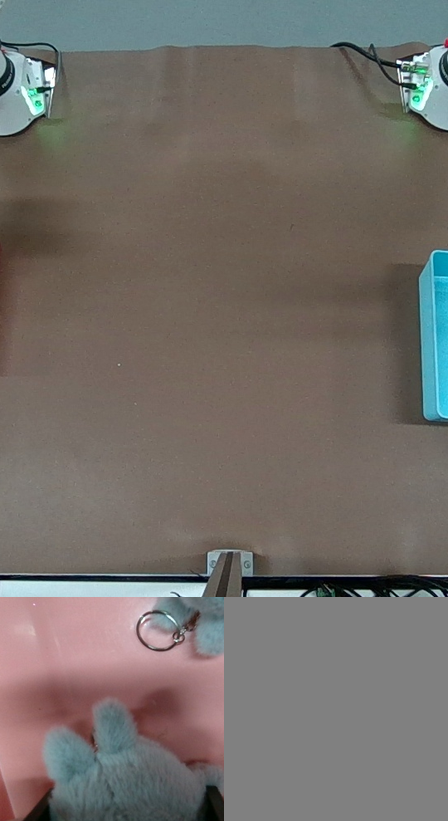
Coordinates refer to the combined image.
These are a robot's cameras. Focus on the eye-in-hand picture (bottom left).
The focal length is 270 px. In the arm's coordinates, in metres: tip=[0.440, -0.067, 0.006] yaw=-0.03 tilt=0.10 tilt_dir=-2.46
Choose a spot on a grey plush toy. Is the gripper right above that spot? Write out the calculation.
Grey plush toy: pixel (129, 803)
Spot straight below the gripper: (135, 787)
Error right in the picture ≈ 0.005 m (measured parallel to the ground, though from here the point appears left of the landing spot)
Error up in the picture ≈ 0.026 m (measured parallel to the ground, though from here the point appears below the landing spot)
Picture right, in the arm's axes = (cos(yaw), sin(yaw)) = (cos(-0.03), sin(-0.03)) = (1.000, -0.030)
Picture up, in the arm's axes = (-sin(yaw), cos(yaw)) = (0.030, 1.000)
Move = error right · picture right + error up · picture up = 0.005 · (1.000, -0.030) + 0.026 · (0.030, 1.000) = (0.006, 0.026) m
Goal = tip + move = (0.440, -0.067) + (0.006, 0.026) = (0.446, -0.041) m
Length of the move = √(0.006² + 0.026²) = 0.027 m
Lined up (within 0.02 m)? 0.027 ≥ 0.02, so no
